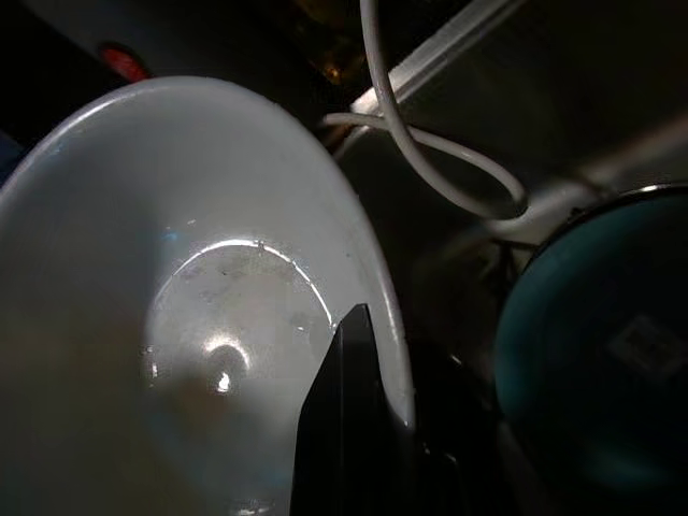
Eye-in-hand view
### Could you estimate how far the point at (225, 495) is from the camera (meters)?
About 0.130 meters from the camera.

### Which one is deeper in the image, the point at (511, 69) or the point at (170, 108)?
The point at (511, 69).

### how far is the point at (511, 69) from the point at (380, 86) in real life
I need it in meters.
Just about 0.150 meters.

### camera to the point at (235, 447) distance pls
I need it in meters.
Roughly 0.134 meters.

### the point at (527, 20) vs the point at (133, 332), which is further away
I think the point at (527, 20).

